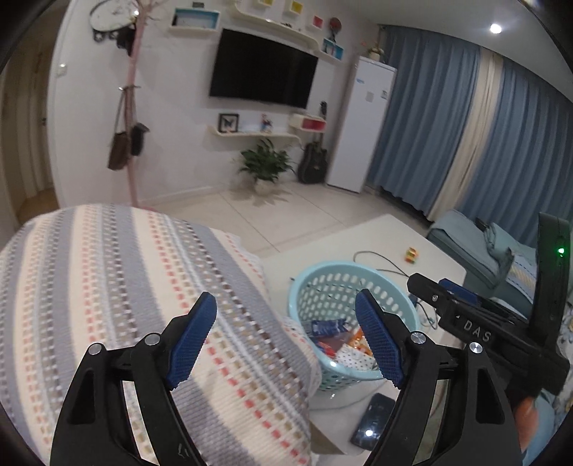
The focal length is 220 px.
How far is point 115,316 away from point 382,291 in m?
0.493

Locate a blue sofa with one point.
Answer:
(475, 243)

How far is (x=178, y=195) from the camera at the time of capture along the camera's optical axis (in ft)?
5.740

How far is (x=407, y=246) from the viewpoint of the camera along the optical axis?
1.094 metres

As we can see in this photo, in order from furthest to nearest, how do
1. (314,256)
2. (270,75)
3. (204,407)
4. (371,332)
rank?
(270,75) → (314,256) → (204,407) → (371,332)

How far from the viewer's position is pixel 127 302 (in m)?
0.197

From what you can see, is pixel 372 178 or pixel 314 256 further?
pixel 372 178

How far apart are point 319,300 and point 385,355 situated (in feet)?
1.352

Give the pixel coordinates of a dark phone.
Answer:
(372, 419)

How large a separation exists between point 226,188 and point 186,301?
1.967m

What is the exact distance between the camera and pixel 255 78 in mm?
1495

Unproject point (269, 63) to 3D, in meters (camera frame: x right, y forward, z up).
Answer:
(-0.151, 1.473, 1.504)

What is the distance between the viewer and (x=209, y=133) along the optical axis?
162.0cm

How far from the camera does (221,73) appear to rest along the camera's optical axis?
1306 mm

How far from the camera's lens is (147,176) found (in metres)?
1.469

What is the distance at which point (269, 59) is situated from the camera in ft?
4.739

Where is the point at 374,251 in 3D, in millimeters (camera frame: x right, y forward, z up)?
(411, 990, -64)

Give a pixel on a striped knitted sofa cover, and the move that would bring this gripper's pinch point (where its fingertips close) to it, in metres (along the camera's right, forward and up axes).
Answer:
(125, 287), offset (-0.196, 0.079, -0.026)

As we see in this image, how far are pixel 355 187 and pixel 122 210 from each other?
8.624ft

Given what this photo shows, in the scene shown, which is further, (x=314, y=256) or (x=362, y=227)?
(x=362, y=227)
